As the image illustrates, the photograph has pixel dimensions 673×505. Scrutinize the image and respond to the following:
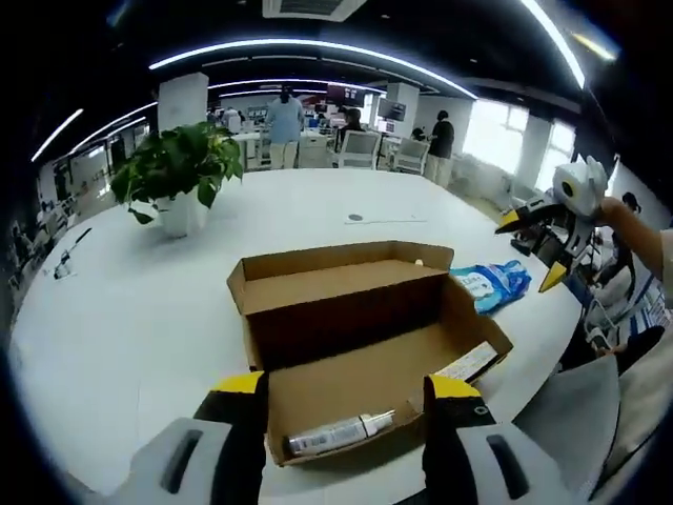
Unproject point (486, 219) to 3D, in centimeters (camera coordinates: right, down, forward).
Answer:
(62.3, -24.7, 83.1)

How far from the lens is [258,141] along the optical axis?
248.9cm

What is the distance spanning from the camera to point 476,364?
22.2 cm

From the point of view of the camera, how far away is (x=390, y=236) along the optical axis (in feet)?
1.840

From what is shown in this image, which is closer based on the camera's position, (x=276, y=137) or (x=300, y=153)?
(x=276, y=137)

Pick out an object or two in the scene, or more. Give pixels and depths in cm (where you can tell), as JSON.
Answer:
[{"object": "white paper strip", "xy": [468, 362], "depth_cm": 22.3}, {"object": "small tube", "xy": [339, 431], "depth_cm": 18.3}, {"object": "potted plant", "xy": [179, 168], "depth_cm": 32.2}, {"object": "table", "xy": [126, 316]}, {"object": "blue soft wipes pack", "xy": [491, 282], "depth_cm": 40.7}, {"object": "brown cardboard shoe box", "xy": [347, 316], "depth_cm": 27.5}]

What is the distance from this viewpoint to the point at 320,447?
0.167 m

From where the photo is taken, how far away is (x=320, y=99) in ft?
15.146

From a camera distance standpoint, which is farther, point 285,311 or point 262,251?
point 262,251

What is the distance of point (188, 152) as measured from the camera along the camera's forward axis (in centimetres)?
31.5

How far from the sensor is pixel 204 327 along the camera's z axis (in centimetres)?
28.4

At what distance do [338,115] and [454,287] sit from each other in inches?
125.61

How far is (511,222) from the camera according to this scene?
25.8 centimetres

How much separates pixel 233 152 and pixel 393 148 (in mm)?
3371

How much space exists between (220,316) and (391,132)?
3.885 meters

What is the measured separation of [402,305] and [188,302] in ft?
1.165

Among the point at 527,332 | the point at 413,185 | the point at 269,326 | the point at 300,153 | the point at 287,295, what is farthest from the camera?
the point at 300,153

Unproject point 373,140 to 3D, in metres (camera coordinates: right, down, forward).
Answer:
(0.323, -1.627, 2.327)
